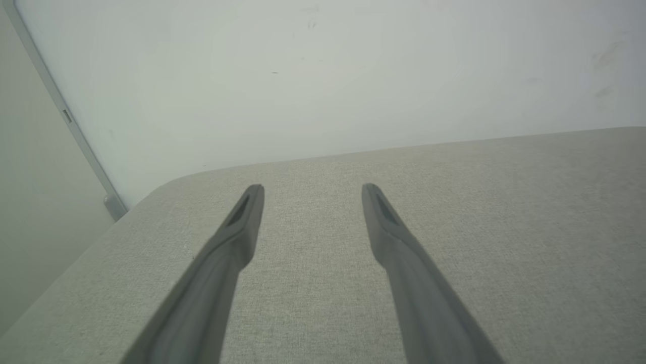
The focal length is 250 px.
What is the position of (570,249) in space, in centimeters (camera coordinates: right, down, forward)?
(24.3, 7.4, 23.1)

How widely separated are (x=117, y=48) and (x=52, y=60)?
21.2cm

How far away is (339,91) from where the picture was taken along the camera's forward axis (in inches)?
25.35

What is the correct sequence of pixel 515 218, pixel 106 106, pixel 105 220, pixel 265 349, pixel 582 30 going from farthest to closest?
pixel 105 220, pixel 106 106, pixel 582 30, pixel 515 218, pixel 265 349

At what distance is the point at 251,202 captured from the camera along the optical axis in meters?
0.093

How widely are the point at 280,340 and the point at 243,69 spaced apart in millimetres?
610

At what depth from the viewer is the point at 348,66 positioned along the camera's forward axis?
0.614 metres

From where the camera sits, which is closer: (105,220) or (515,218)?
(515,218)

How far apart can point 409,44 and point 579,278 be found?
0.554 meters

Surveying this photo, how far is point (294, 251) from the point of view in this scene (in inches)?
11.05

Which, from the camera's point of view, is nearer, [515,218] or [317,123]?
[515,218]

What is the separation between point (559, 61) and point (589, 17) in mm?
109

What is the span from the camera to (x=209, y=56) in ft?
2.010

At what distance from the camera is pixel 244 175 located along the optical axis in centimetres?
49.2

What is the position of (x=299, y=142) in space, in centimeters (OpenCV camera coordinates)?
(-6.8, -9.1, 71.6)

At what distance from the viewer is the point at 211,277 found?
0.067 m

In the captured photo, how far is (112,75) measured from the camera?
64.0cm

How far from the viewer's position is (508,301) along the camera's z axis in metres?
0.202

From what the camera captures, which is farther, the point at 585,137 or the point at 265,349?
the point at 585,137

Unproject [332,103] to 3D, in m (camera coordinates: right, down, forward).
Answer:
(0.026, -0.189, 0.659)

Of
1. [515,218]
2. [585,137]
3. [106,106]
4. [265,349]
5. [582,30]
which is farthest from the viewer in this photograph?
[106,106]

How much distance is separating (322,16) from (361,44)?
0.366ft

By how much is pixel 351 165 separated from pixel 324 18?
366 mm
